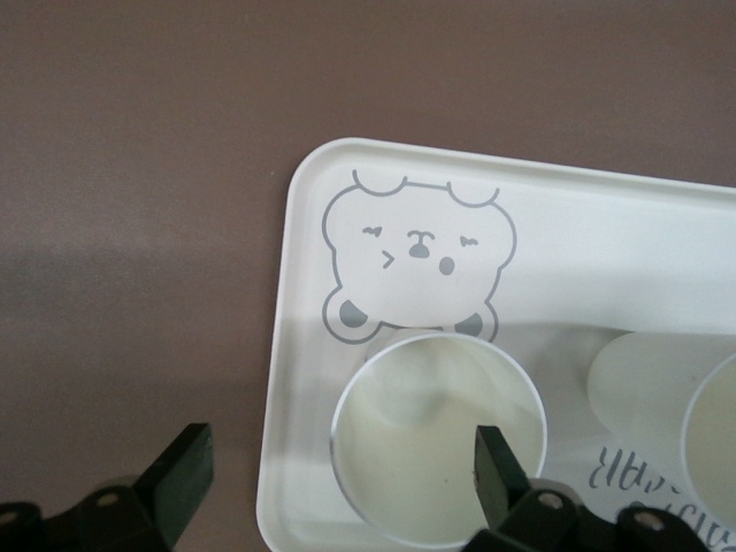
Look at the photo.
What's the camera's distance to the point at column 81, row 354?
(A) 44.8 centimetres
(B) 11.5 centimetres
(C) 5.9 centimetres
(D) 22.8 centimetres
(D) 22.8 centimetres

Measure the point at column 8, row 337 to the point at column 422, row 188, straight line.
(A) 10.4 centimetres
(B) 4.8 centimetres
(C) 2.2 centimetres
(D) 22.6 centimetres
(D) 22.6 centimetres

Looking at this photo, what's the depth of the point at column 274, row 523?
(A) 3.4 centimetres
(B) 6.4 centimetres
(C) 12.1 centimetres
(D) 22.7 centimetres
(D) 22.7 centimetres

Could you tell me how far apart the point at column 156, row 384 and the point at column 232, row 267 really are?
(A) 11.5 centimetres
(B) 18.2 centimetres
(C) 7.3 centimetres
(C) 7.3 centimetres

How far away from the viewer does the point at column 657, row 476 sit?
(A) 13.4 centimetres
(B) 46.2 centimetres
(C) 85.6 centimetres
(D) 24.9 centimetres
(D) 24.9 centimetres

need distance the point at column 657, row 476 to the point at column 274, row 523
(A) 21.2 centimetres
(B) 12.4 centimetres
(C) 7.3 centimetres
(A) 21.2 centimetres

What's the camera depth reading for the point at column 156, row 384?
(A) 23.0 centimetres
(B) 13.4 centimetres
(A) 23.0 centimetres

In this photo, does the point at column 232, row 267 lie less than 10 centimetres from the point the shot was taken from?
(A) No
(B) Yes
(A) No

